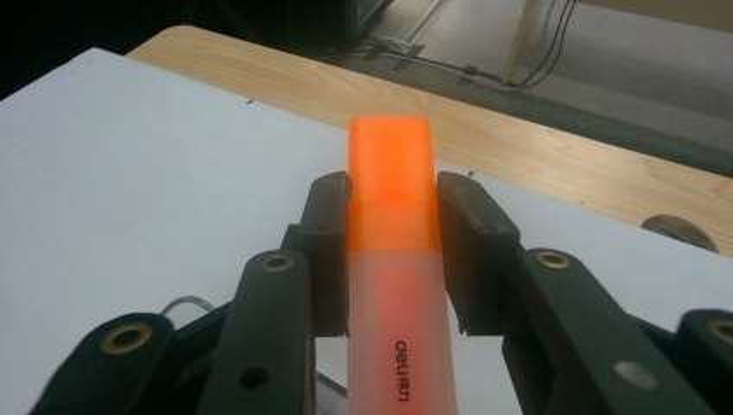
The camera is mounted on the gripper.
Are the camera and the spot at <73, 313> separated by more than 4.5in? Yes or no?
yes

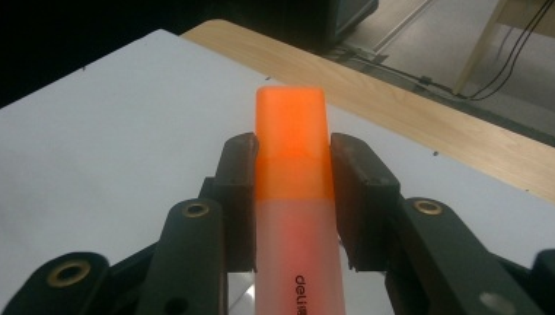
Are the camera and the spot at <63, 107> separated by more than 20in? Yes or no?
no

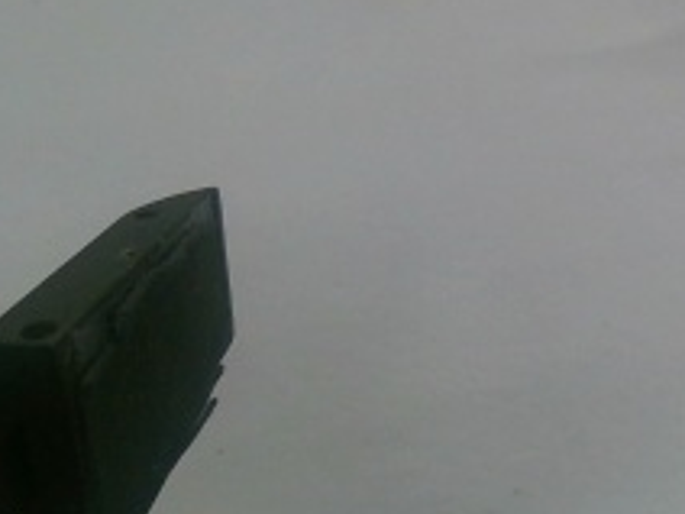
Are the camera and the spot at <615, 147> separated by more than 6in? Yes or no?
yes

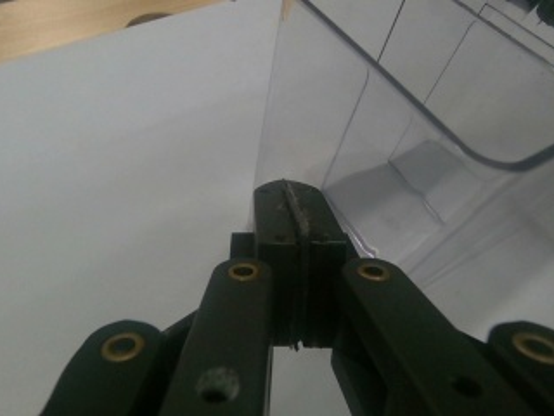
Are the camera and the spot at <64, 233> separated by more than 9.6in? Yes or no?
no

